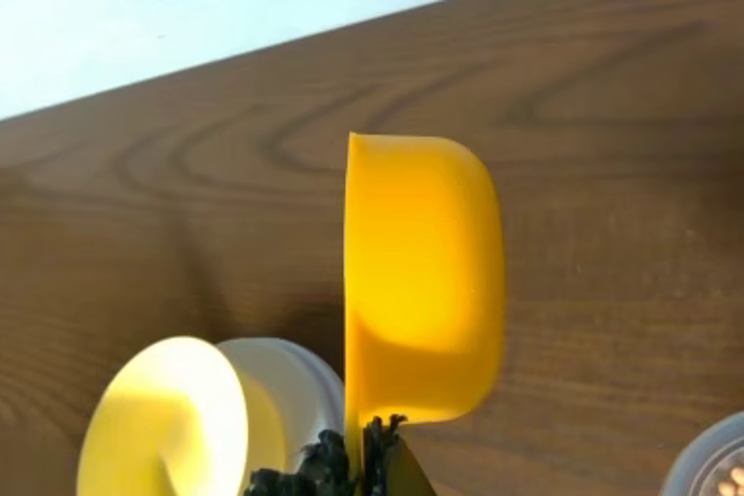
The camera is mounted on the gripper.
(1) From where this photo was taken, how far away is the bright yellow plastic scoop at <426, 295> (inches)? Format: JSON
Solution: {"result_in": 3.9}
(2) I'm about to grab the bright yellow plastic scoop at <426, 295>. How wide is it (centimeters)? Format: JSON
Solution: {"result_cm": 2.6}
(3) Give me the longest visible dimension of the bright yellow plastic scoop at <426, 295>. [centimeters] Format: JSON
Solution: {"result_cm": 4.9}
